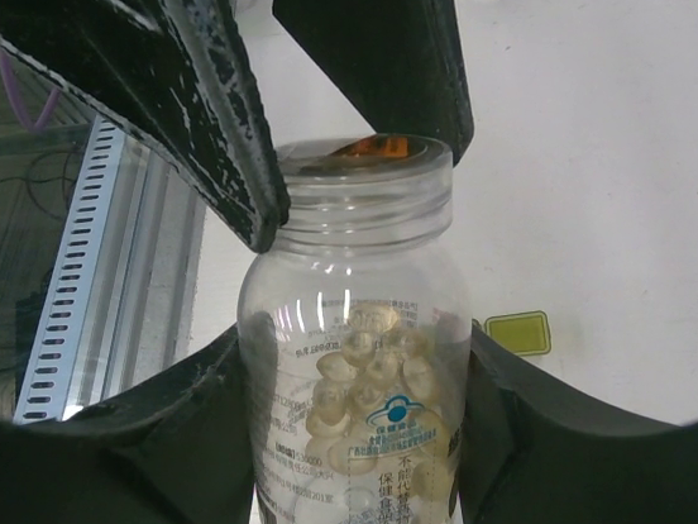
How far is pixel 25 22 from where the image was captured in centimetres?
9.4

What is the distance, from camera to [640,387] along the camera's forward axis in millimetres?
319

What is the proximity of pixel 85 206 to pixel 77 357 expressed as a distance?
0.454 ft

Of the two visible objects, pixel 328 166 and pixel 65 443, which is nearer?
pixel 65 443

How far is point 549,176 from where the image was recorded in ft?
1.292

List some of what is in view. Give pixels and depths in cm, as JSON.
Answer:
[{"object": "bottle", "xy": [335, 272], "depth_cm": 8.9}, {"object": "pills", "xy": [363, 380], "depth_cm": 8.9}]

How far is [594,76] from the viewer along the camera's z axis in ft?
1.416

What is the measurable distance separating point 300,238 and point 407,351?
2.8 centimetres

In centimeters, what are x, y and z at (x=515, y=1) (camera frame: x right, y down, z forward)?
(16.5, -25.8, 48.2)

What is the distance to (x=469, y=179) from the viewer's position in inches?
15.80

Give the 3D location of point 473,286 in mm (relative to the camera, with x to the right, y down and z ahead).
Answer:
(92, 18, 362)

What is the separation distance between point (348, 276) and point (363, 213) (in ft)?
0.040

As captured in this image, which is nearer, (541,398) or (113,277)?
(541,398)

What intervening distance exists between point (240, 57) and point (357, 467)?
0.244 ft

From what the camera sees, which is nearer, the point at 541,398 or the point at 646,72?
the point at 541,398

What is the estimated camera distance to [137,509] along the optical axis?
0.201ft

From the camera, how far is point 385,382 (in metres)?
0.089

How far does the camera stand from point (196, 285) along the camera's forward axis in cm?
39.1
